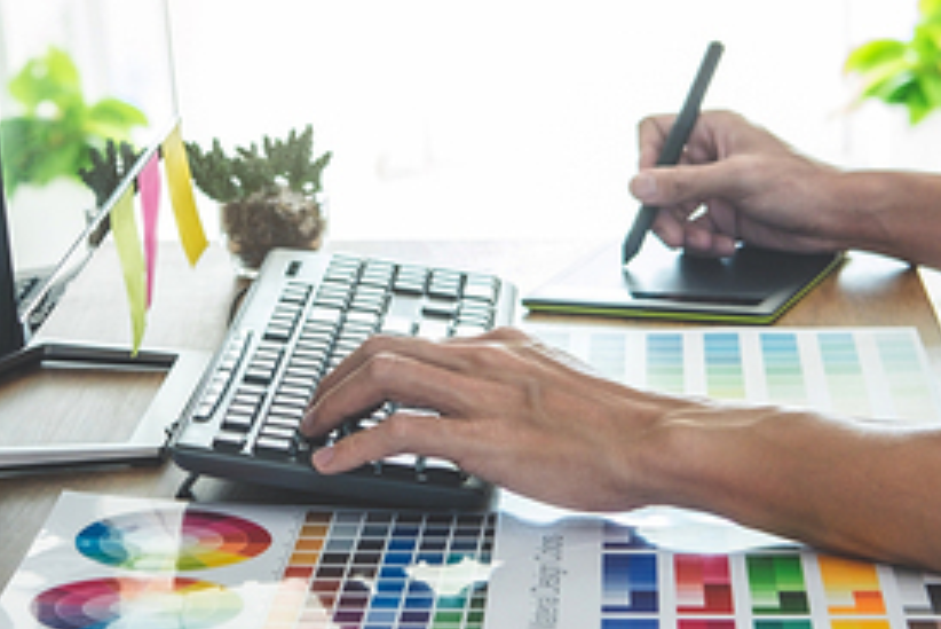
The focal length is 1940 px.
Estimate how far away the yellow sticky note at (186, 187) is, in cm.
151.4
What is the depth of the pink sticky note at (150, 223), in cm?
148.0
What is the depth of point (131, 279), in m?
1.32
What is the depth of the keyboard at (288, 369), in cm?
130.9
